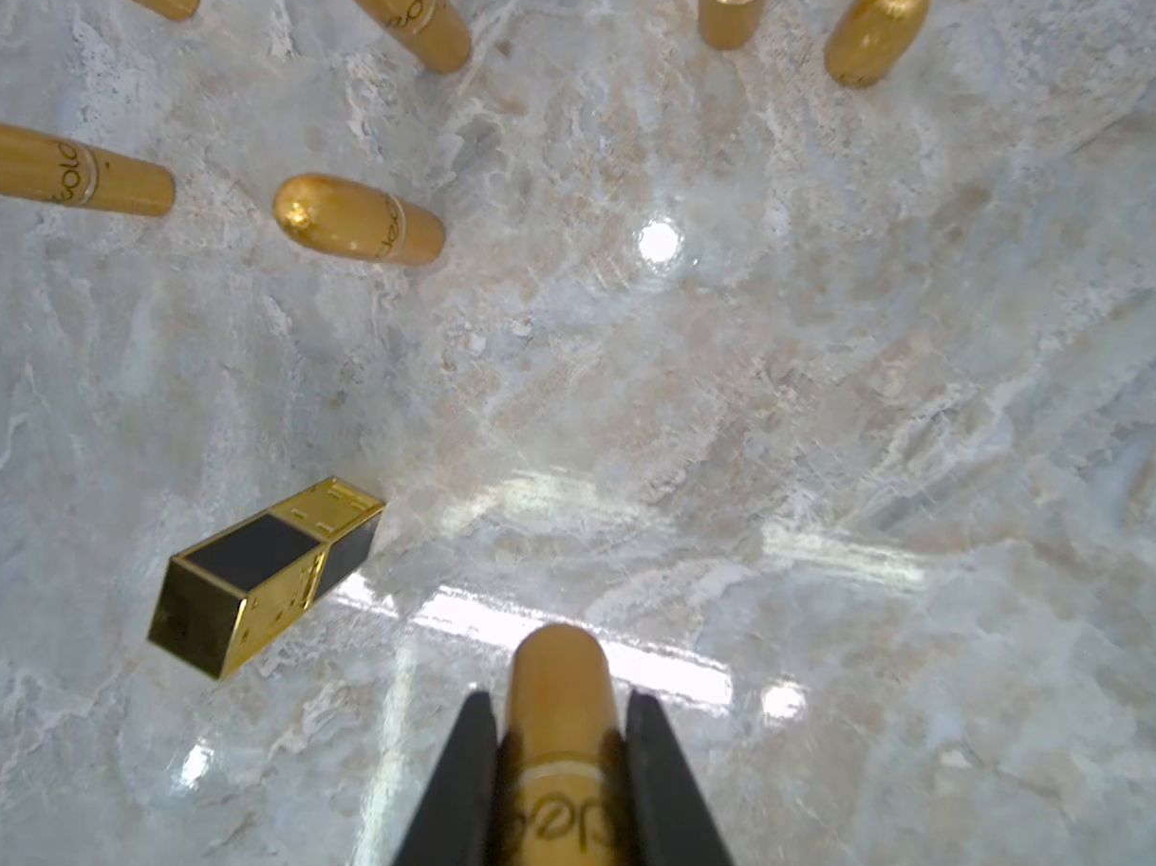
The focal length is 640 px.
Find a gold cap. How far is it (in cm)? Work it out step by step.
Location: (872, 36)
Opposite edges: (850, 5), (908, 47)
Apparent size = √((908 − 850)² + (47 − 5)²) = 72 px
Physical size ≈ 1.7 cm
Depth = focal length × physical size ÷ apparent size = 640 × 1.7 ÷ 72 = 15.1 cm
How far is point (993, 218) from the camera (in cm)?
18.5
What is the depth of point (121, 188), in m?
0.21
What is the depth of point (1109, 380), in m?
0.18
